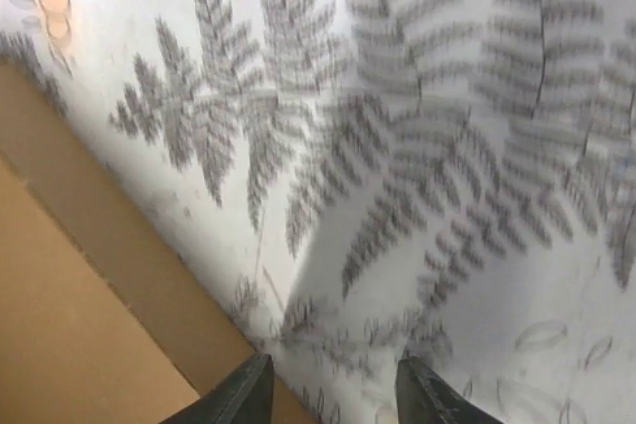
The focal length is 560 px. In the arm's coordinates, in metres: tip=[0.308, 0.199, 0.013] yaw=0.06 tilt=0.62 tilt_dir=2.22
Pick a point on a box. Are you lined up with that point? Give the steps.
Box: at (20, 331)
Going straight down, the gripper lands at: (347, 352)
Offset right in the image ≈ -0.125 m
Offset up in the image ≈ -0.013 m (measured parallel to the ground, though from here the point appears above the landing spot)
Image right, in the arm's axes = (cos(yaw), sin(yaw)) = (cos(0.06), sin(0.06)) = (0.998, 0.060)
Image up, in the arm's axes = (-sin(yaw), cos(yaw)) = (-0.060, 0.998)
Move = offset right * image right + offset up * image up = -0.125 * (0.998, 0.060) + (-0.013) * (-0.060, 0.998) = (-0.124, -0.020) m
New position = tip + move = (0.308, 0.199) + (-0.124, -0.020) = (0.184, 0.179) m
Length of the move = sqrt((-0.124)^2 + (-0.020)^2) = 0.126 m
Lined up (within 0.02 m)? 0.126 >= 0.02, so no
